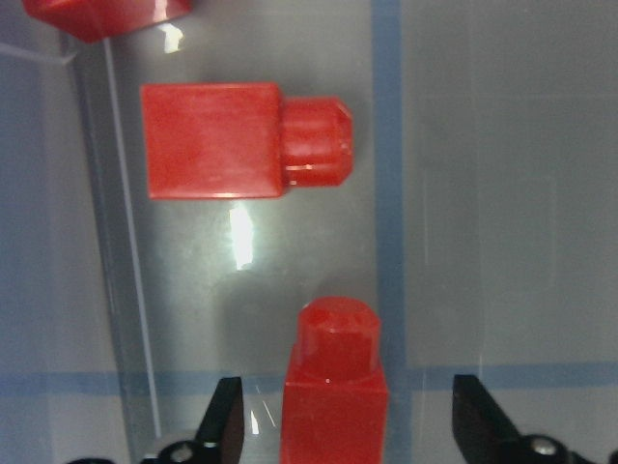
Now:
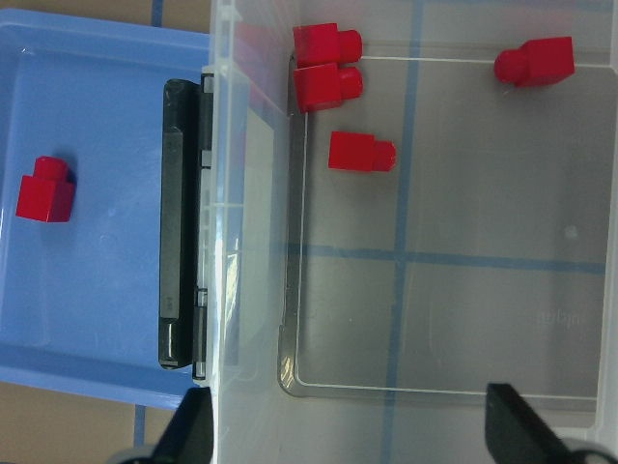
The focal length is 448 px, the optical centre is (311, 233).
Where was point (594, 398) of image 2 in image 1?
out of view
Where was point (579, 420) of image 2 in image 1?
out of view
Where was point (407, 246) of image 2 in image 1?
[408, 357]
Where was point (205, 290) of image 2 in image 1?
out of view
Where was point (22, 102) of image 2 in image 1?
out of view
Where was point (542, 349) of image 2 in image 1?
out of view
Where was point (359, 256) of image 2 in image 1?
hidden
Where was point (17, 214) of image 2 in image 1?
out of view
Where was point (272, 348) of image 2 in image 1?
out of view
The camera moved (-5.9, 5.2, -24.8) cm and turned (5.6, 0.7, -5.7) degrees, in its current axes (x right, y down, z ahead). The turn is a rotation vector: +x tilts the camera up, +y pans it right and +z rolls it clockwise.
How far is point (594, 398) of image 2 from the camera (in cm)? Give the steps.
Match in image 1: out of view, so can't triangulate
Depth ≈ 40.9 cm
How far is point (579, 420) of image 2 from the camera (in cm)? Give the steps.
Match in image 1: out of view, so can't triangulate
Depth ≈ 41.0 cm
